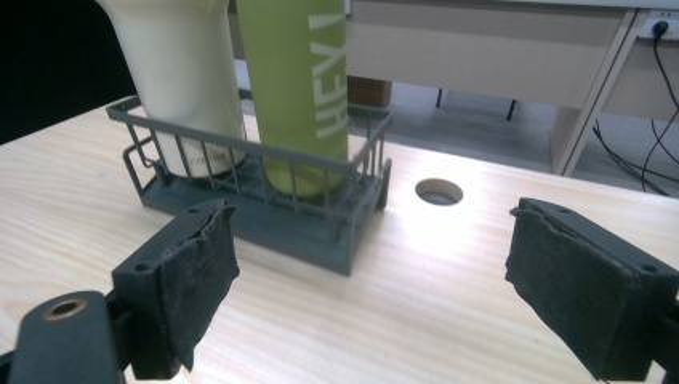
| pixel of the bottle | (300, 88) |
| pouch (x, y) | no pouch in view |
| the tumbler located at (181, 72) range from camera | 0.257m |
